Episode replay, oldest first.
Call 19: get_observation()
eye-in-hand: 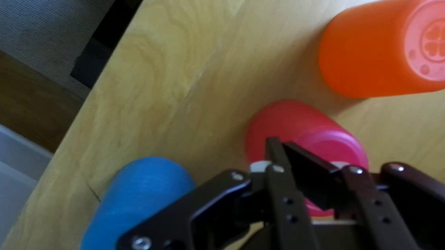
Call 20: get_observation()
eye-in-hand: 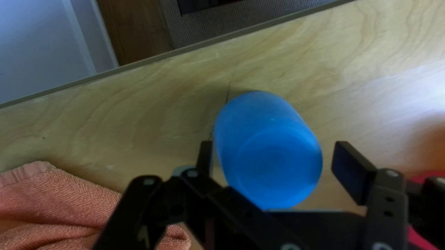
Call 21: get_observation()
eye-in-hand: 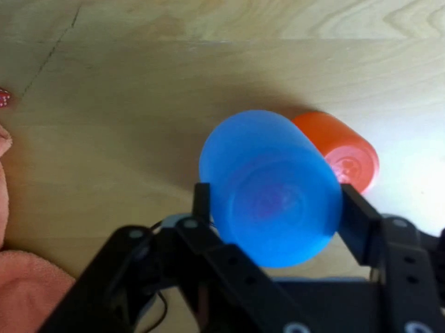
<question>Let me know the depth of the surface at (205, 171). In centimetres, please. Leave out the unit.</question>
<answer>17.9</answer>
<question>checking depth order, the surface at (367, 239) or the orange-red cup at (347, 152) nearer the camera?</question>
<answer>surface at (367, 239)</answer>
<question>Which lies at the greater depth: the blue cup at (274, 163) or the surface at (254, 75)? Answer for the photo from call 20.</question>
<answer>surface at (254, 75)</answer>
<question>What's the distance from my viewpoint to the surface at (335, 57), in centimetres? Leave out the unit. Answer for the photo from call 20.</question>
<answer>21.1</answer>
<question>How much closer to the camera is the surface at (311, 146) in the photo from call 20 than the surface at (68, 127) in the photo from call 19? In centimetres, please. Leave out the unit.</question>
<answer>85.9</answer>
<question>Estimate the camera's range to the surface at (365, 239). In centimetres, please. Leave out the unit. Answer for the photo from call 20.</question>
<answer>7.2</answer>
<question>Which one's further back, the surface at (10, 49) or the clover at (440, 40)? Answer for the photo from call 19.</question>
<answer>surface at (10, 49)</answer>
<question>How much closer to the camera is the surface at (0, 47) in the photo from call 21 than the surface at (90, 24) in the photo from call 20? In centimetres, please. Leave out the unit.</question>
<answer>54.3</answer>
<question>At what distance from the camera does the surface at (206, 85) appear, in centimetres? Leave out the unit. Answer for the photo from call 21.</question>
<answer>32.7</answer>
